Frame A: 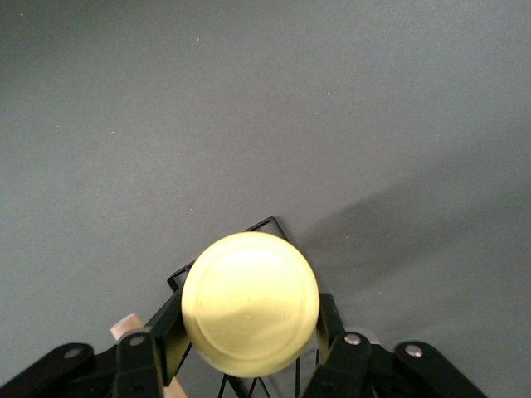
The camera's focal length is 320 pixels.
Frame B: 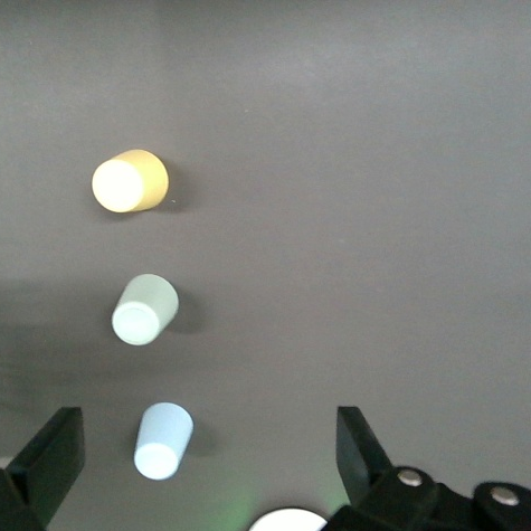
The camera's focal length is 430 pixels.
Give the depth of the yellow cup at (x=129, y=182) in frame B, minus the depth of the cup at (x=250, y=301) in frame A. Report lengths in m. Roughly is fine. 0.33 m
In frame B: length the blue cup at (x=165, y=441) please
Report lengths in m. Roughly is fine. 0.11 m
